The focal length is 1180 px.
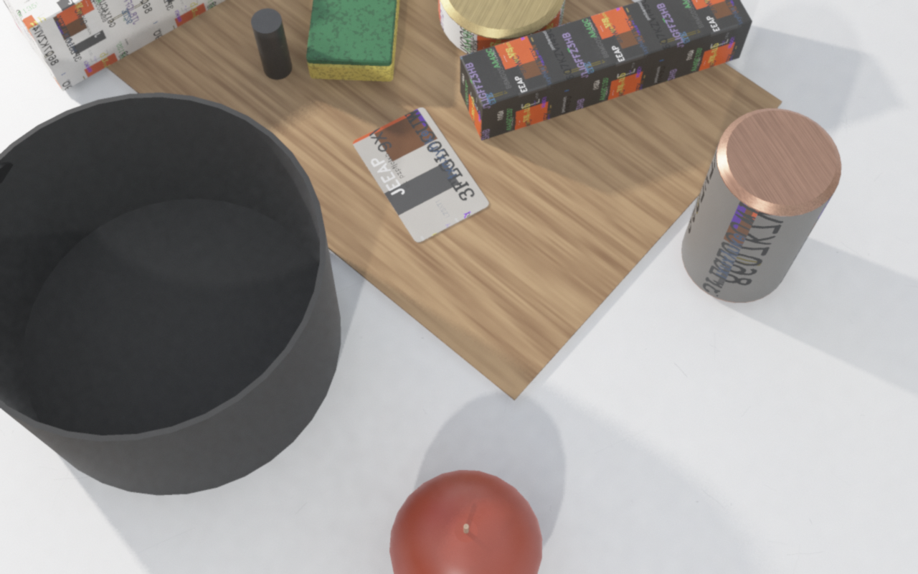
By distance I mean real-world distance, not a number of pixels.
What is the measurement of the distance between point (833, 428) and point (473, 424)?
0.21 meters

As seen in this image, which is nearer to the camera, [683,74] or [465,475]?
[465,475]

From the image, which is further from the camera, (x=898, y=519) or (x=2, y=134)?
(x=2, y=134)

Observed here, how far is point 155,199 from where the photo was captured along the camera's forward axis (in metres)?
0.75

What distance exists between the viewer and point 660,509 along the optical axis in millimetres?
671

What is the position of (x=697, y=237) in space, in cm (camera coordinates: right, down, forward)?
(14.0, -2.9, 69.0)

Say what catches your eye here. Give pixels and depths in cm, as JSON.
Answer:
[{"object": "box", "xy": [597, 60], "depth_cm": 74.5}, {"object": "cylinder", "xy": [272, 43], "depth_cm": 75.3}]

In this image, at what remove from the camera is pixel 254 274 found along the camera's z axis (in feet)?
2.39

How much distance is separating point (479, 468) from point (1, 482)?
27.5 cm

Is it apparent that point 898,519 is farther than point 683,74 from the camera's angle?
No

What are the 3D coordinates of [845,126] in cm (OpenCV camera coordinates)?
(25.4, -10.5, 77.6)

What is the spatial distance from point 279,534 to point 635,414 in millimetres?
217

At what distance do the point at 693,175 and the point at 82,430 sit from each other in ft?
1.34

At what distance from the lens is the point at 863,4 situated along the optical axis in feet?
2.68

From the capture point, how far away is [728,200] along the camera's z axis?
0.63 metres

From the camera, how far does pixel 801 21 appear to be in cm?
81.1

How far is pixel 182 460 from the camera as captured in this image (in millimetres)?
617

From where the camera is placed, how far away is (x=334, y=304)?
668mm
